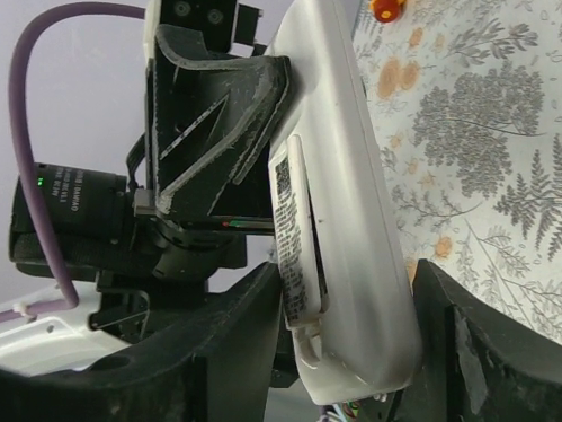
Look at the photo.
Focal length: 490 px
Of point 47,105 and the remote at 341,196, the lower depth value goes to the remote at 341,196.
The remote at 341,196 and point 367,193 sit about 0.7cm from each other.
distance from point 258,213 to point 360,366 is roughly 11.0cm
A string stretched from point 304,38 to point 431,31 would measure 34.1cm.
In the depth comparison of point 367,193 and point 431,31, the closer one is point 367,193.
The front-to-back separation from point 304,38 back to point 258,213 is 5.8cm.
